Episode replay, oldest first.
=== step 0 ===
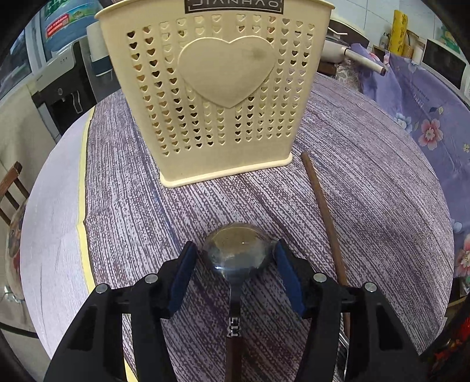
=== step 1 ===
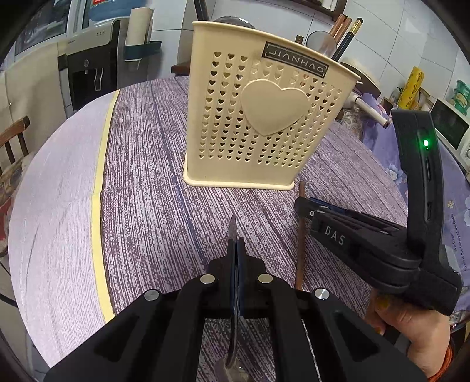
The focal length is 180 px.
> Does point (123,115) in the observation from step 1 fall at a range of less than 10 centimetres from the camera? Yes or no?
no
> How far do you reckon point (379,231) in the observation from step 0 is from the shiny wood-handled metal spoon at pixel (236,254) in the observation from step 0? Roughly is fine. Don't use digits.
fourteen centimetres
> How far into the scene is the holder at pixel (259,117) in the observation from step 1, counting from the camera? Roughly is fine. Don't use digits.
thirteen centimetres
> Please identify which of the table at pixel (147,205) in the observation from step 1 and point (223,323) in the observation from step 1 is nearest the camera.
point (223,323) in the observation from step 1
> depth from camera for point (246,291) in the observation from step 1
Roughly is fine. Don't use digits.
seven centimetres
